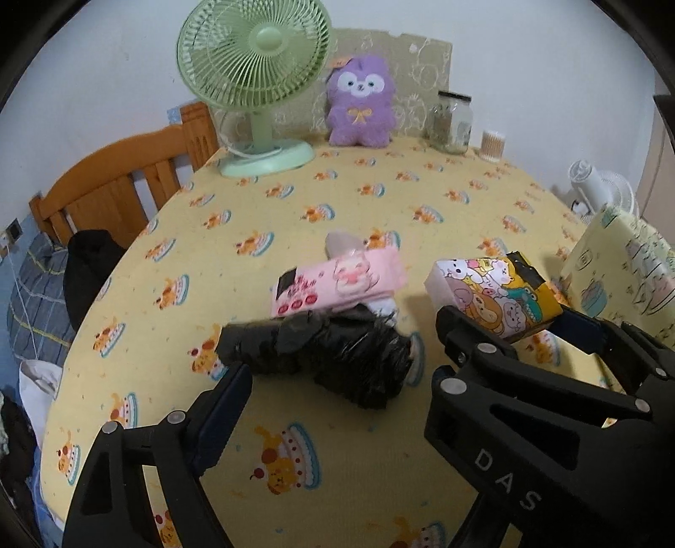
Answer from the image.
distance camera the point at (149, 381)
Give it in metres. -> 0.133
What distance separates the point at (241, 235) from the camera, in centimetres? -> 24.0
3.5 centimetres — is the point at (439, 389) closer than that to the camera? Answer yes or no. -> No.
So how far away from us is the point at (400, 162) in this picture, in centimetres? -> 38.4
